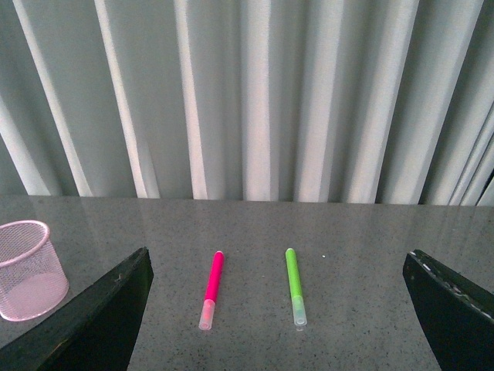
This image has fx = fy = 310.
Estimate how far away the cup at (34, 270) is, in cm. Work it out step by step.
True span ≈ 12.6 cm
Edges: (34, 220), (34, 318)
Span in pixels = 318 - 220 = 98 px
Distance = focal length · true span / span in pixels = 310 · 12.6 / 98 = 39.9 cm
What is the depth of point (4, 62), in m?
0.545
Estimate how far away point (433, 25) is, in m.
0.488
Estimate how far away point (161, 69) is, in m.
0.565
